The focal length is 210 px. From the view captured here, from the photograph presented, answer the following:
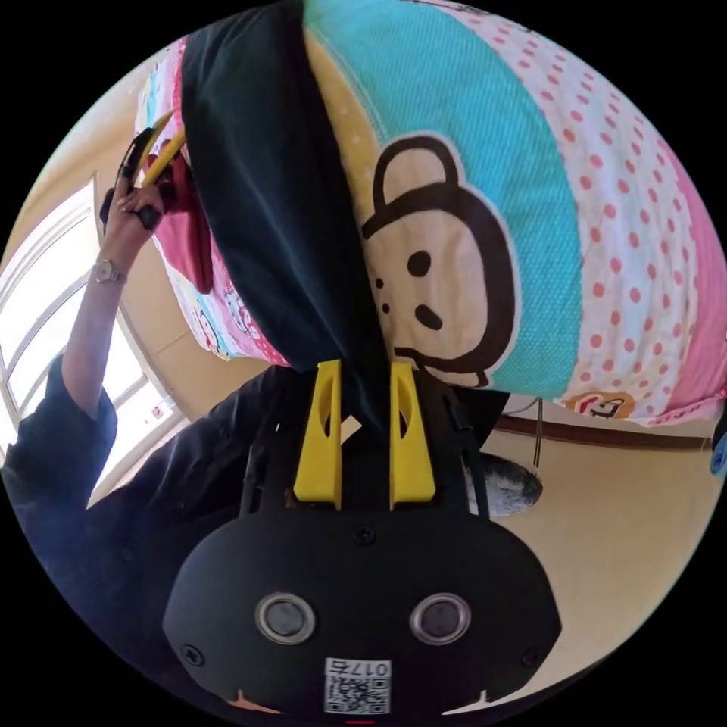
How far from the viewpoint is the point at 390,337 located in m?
0.188

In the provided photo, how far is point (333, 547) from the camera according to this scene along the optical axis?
4.1cm

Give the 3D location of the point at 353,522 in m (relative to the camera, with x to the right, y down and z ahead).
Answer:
(-0.003, 0.039, 0.047)

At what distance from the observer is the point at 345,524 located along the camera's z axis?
0.152 feet

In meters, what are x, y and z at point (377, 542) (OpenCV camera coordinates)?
(0.003, 0.042, 0.043)

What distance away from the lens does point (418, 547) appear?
4.1 centimetres

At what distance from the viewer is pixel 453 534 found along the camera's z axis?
4.3 centimetres

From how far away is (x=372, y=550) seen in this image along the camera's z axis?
41mm

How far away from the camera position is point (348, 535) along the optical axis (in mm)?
44

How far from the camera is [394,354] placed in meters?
0.197

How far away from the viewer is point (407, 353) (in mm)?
188

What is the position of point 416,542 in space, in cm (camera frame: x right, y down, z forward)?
(1.3, 4.3, 4.2)
